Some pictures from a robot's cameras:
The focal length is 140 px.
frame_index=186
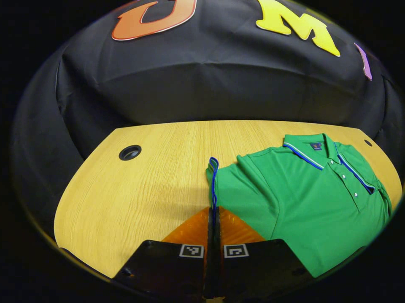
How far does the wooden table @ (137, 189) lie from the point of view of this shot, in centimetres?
16.6 cm.
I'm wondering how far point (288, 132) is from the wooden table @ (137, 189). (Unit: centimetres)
33.5 cm.
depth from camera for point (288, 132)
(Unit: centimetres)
27.5 cm.
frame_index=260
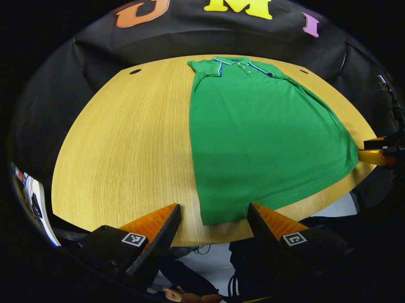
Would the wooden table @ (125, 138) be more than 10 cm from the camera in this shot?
Yep.
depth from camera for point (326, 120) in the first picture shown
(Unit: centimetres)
31.4 cm.
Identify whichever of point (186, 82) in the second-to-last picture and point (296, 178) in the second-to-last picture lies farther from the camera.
Point (186, 82) in the second-to-last picture.
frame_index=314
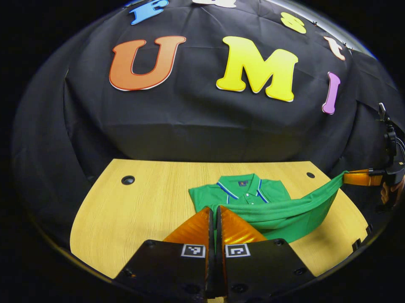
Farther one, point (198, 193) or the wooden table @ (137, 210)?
Point (198, 193).
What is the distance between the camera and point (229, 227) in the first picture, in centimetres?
9.5 cm.
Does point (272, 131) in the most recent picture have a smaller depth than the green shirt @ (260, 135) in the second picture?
Nope.
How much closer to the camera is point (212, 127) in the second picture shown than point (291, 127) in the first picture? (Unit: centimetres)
9.7 cm.
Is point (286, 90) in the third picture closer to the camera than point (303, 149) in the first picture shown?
Nope.
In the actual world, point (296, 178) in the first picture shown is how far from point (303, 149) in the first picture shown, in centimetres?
8.3 cm.
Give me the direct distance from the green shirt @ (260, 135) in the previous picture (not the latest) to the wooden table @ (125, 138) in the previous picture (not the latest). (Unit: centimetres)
21.7 cm.
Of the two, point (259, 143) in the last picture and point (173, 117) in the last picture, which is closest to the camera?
Point (173, 117) in the last picture.
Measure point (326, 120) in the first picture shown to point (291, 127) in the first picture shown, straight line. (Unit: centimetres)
21.1 cm.
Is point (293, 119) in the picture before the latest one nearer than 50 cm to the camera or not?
Yep.
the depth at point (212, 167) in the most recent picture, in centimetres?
52.5 cm.
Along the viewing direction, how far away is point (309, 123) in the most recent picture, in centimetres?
48.4 cm.
